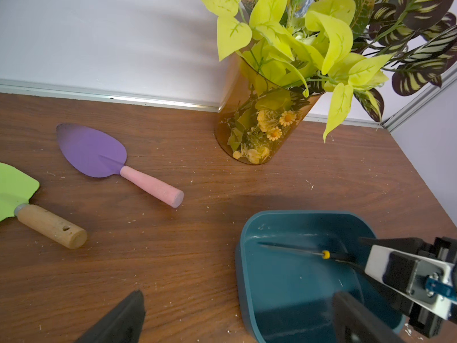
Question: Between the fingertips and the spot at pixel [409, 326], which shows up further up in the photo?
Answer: The fingertips.

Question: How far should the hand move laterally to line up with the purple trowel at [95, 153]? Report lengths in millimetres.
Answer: Left: 219 millimetres.

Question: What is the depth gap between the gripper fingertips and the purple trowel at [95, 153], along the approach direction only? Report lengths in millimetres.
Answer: 227 millimetres.

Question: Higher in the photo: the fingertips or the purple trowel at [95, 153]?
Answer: The purple trowel at [95, 153].

